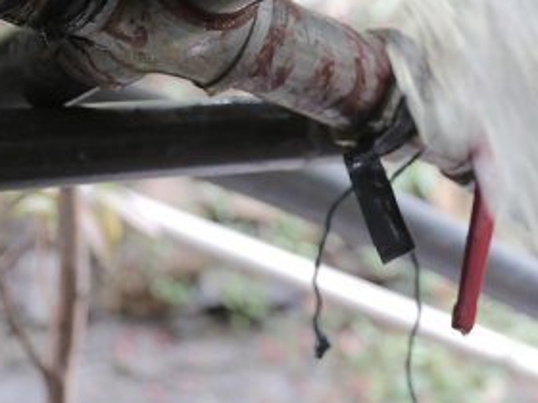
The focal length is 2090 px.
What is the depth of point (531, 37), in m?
1.151
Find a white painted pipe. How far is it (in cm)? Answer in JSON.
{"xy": [327, 284], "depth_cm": 197.9}
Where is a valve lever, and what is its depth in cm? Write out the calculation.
Location: (473, 263)
Edges: (462, 332), (477, 181)
Size in pixels = √((477 − 462)² + (332 − 181)²) = 152 px
True size ≈ 9.8 cm
Distance from the camera = focal length × true size ÷ size in pixels = 2090 × 9.8 ÷ 152 = 134.8 cm
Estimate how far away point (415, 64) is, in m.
1.320
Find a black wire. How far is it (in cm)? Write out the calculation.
Location: (321, 248)
Edges: (314, 355), (417, 152)
Size in pixels = √((417 − 314)² + (355 − 152)²) = 228 px
True size ≈ 15.0 cm
Distance from the camera = focal length × true size ÷ size in pixels = 2090 × 15.0 ÷ 228 = 137.5 cm
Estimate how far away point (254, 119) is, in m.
1.306
